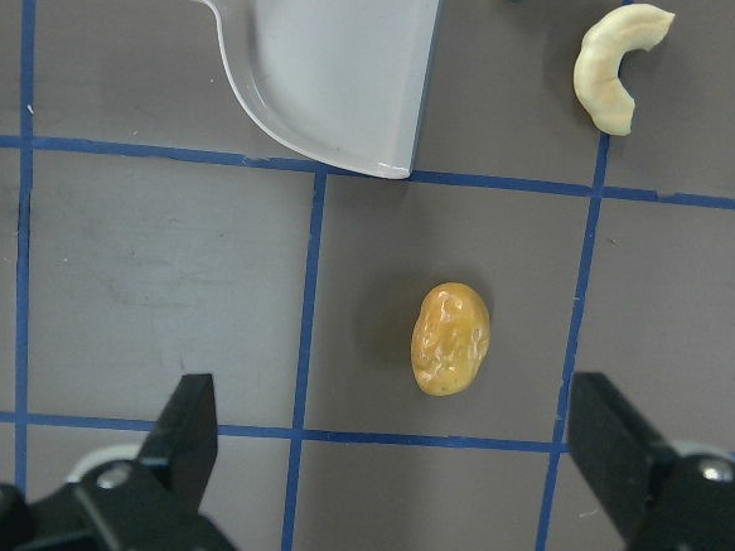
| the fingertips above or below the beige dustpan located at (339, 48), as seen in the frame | below |
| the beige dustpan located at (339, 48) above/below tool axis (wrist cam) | up by 5.1 inches |
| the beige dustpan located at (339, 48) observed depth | 18.6 inches |
